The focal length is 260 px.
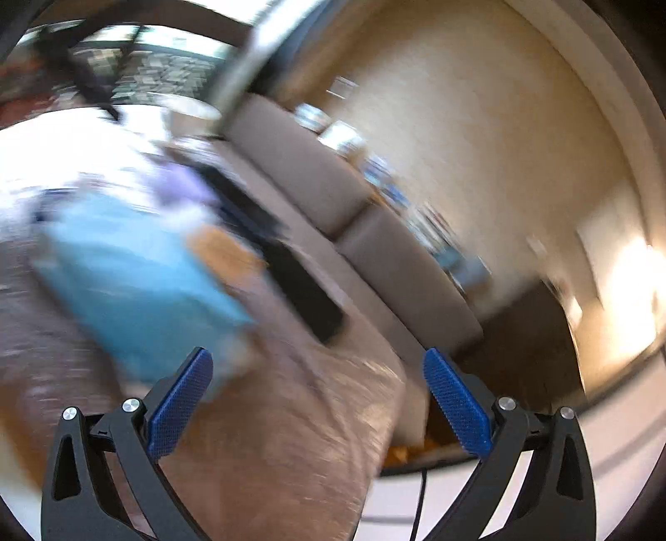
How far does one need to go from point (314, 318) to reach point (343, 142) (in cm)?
129.1

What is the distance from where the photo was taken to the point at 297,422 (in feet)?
0.696

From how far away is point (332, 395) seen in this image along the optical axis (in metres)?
0.256

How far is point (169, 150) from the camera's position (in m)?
0.292

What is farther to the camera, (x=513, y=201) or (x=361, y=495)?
(x=513, y=201)

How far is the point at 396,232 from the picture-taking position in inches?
46.77

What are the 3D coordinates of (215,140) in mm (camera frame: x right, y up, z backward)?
(-586, 771, -1157)

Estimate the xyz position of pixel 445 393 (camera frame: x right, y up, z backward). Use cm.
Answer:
(4.8, -4.4, -8.7)

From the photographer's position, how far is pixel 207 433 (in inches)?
6.14

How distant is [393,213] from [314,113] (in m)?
0.742

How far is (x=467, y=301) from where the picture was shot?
141.8 centimetres

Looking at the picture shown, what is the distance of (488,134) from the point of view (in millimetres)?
1023

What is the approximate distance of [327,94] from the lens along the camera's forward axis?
3.976ft

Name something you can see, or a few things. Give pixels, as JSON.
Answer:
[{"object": "light blue bag", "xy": [133, 284]}]

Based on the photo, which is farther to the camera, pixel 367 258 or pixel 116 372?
pixel 367 258

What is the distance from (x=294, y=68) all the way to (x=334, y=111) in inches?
14.06

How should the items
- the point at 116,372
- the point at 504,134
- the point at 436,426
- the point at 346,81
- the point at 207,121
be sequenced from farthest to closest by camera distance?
the point at 436,426, the point at 346,81, the point at 504,134, the point at 207,121, the point at 116,372

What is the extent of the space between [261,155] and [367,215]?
0.650 meters
